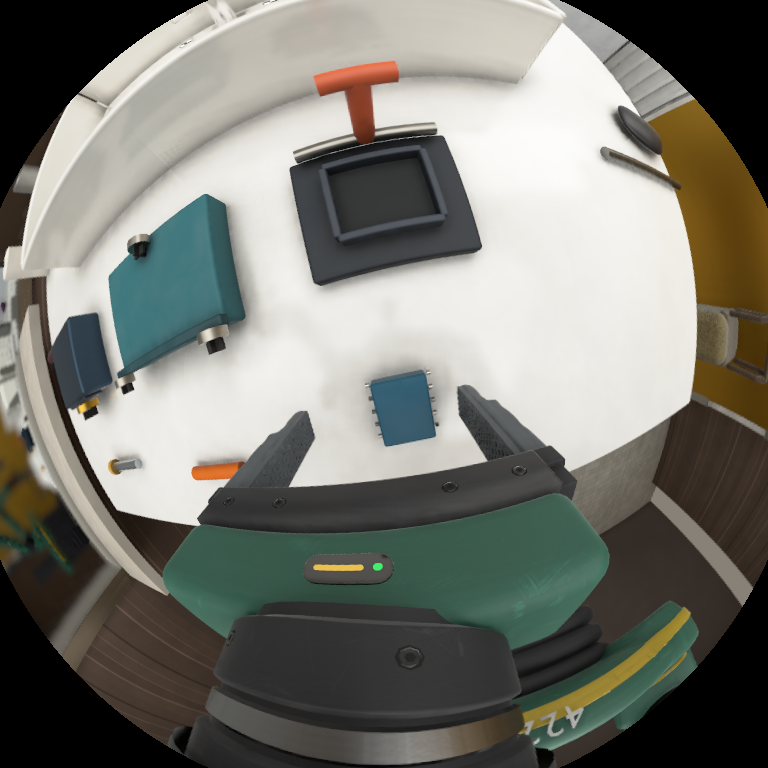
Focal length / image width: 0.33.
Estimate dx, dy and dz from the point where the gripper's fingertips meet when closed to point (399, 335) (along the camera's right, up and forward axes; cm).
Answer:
(1.3, 6.0, 1.5)

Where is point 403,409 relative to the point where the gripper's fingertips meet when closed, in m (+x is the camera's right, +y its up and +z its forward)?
(0.016, 0.002, 0.013)

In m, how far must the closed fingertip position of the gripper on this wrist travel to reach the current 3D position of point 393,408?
0.016

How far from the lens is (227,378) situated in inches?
8.32

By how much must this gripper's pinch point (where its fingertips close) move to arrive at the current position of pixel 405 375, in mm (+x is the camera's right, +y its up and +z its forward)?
(17, 28, 12)

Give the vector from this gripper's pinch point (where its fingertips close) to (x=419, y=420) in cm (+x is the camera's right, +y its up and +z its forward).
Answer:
(2.9, -0.7, 1.6)

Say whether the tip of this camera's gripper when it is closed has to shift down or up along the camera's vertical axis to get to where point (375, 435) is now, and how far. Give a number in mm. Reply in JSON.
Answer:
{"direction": "down", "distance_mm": 24}

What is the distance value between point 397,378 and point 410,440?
0.054 metres

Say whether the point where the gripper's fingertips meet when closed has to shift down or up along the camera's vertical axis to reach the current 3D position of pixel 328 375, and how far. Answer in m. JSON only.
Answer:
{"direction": "up", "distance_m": 0.029}

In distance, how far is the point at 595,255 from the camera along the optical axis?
170 millimetres

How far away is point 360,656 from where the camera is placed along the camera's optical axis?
1.9cm

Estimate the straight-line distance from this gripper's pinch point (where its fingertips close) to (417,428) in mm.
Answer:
36

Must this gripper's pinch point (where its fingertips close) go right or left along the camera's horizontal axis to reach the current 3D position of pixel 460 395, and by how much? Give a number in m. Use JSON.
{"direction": "right", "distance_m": 0.052}

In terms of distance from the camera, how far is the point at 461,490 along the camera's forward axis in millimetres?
61

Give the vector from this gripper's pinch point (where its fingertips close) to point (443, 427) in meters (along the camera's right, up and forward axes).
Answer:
(0.054, -0.017, 0.037)

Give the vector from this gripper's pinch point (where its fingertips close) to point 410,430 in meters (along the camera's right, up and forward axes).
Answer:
(0.022, -0.016, 0.018)

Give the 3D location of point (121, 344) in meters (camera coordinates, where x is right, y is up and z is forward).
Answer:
(-0.281, 0.042, 0.166)

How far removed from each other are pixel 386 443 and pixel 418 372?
0.064 metres

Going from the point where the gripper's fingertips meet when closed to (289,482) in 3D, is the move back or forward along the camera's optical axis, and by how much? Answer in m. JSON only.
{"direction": "back", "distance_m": 0.051}

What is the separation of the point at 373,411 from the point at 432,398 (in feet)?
0.167
